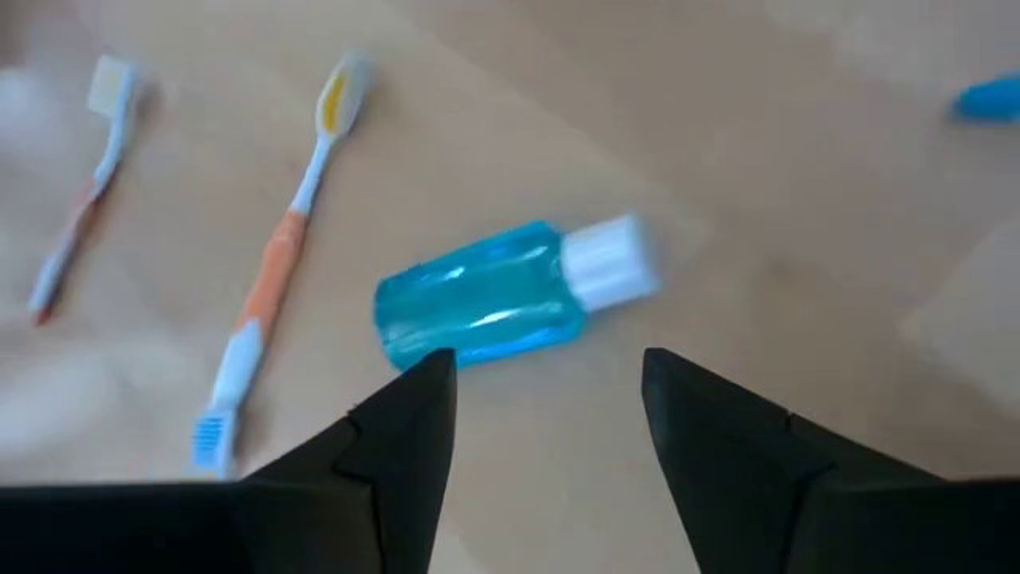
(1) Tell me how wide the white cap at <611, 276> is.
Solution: 2 centimetres
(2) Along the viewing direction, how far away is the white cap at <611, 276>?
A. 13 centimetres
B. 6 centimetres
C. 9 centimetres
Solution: A
